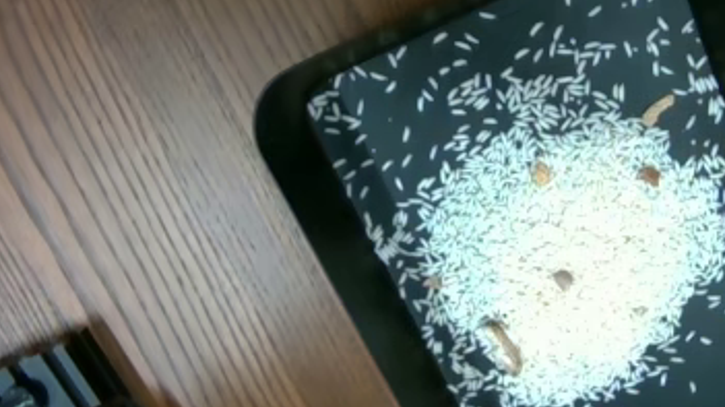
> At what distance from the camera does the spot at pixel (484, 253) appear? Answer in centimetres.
It's about 30.7 cm away.
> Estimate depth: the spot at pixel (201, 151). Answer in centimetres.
Its depth is about 32.0 cm.
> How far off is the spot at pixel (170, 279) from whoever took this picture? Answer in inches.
The camera is 13.6 in from the spot at pixel (170, 279).
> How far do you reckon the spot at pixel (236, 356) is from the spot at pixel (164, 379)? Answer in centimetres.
~4.2 cm
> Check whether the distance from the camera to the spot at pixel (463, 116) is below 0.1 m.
nope
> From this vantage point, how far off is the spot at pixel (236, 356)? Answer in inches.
Its depth is about 13.8 in.
